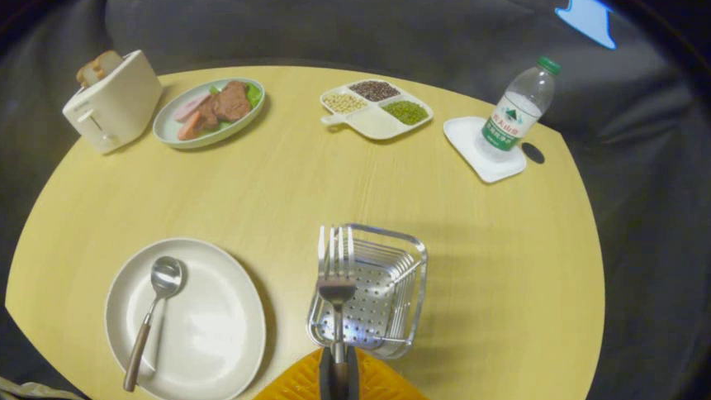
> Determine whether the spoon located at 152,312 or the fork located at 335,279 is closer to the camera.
The fork
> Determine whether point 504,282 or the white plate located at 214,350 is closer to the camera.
The white plate located at 214,350
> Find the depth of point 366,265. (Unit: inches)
Roughly 11.2in
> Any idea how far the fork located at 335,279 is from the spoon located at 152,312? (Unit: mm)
Roughly 245mm
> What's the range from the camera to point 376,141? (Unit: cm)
Roughly 40.6cm
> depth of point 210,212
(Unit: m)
Roughly 0.320m
